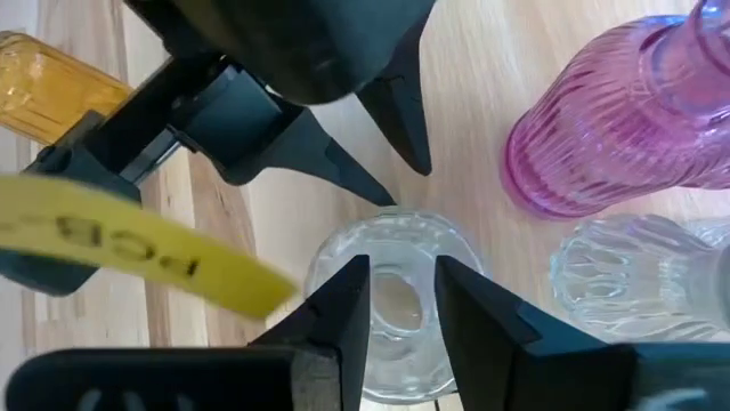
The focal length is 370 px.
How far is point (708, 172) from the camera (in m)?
0.111
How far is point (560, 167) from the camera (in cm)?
16.4
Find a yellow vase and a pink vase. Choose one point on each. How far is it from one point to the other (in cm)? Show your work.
Yellow vase: pixel (54, 87), depth ≈ 21.0 cm
Pink vase: pixel (622, 135), depth ≈ 12.5 cm
Offset across the image ≈ 27.1 cm
Depth offset = 21.0 - 12.5 = 8.5 cm
Total distance = √(offset across the image² + depth offset²) = √(27.1² + 8.5²) = 28.4 cm
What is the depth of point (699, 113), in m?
0.103
